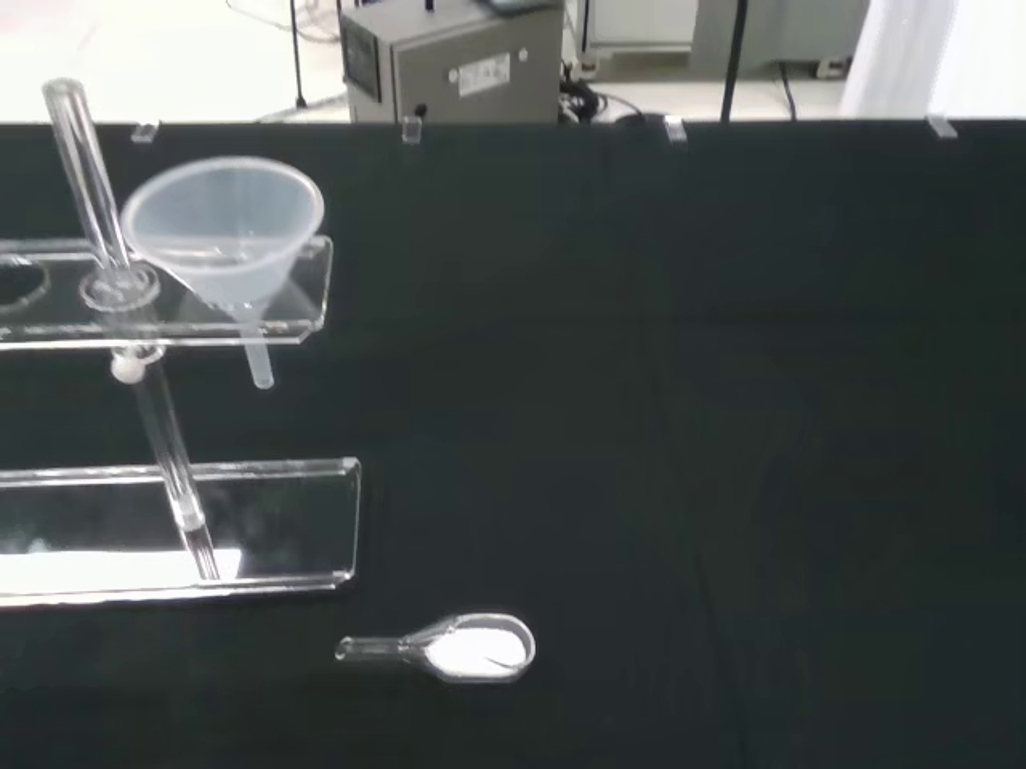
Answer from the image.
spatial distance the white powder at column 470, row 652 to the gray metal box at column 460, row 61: 159cm.
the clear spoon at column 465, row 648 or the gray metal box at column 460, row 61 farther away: The gray metal box.
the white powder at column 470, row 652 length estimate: 5cm.
